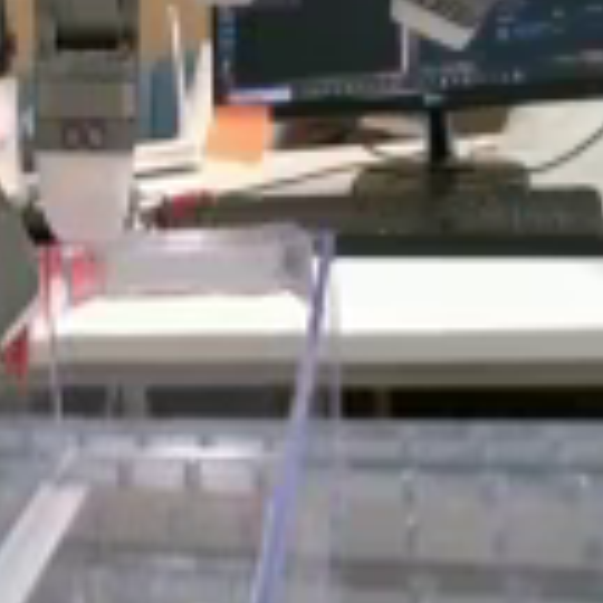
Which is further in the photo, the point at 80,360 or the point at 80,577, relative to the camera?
the point at 80,360

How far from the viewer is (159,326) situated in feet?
0.894

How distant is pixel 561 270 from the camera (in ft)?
2.216

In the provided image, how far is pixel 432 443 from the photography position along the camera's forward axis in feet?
0.931

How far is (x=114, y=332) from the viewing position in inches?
10.79

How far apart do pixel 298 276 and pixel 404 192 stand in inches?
25.32

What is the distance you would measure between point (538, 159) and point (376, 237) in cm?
40.4

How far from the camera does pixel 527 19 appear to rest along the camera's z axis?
87.9cm

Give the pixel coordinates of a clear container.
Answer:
[281, 499]

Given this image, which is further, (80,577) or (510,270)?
(510,270)

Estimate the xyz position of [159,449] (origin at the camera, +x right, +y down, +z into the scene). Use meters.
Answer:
(-0.052, 0.040, 0.277)

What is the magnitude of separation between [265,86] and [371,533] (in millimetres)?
757

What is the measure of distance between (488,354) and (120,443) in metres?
0.356

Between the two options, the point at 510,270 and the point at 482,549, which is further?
the point at 510,270

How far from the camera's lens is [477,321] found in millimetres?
585

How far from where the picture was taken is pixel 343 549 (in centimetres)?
23.3

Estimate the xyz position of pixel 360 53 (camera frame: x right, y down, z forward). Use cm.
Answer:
(6.9, -22.5, 92.3)

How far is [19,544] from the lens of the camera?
226 mm
